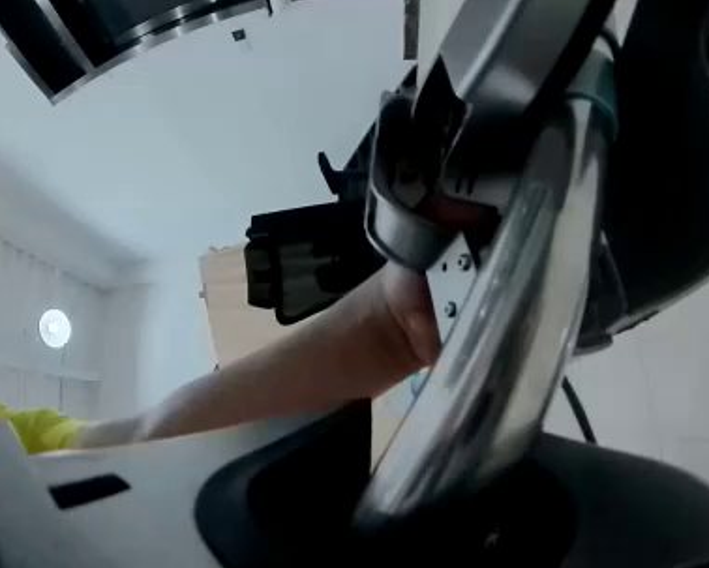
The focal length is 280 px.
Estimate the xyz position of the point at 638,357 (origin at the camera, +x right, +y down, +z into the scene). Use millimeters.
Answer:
(569, 162, 406)

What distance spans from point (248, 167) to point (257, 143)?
11.98 inches

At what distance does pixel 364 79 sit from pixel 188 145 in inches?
67.13

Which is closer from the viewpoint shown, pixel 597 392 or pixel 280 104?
pixel 597 392

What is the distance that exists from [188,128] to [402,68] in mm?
1934

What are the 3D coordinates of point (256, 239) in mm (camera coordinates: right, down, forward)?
(-591, -263, 1656)

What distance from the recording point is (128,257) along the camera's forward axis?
3522 mm

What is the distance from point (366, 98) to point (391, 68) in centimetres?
33.1

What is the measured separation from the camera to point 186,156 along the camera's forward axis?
2409mm

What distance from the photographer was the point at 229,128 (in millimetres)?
2251

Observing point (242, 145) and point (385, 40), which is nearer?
point (385, 40)

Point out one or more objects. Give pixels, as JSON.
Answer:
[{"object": "metal pole", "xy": [509, 295]}]

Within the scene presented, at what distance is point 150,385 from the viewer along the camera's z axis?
349.1 centimetres

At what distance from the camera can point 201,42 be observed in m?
1.591

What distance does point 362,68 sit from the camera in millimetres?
1931

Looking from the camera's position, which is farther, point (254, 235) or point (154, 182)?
point (154, 182)

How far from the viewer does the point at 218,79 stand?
6.131ft

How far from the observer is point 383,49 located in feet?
5.938
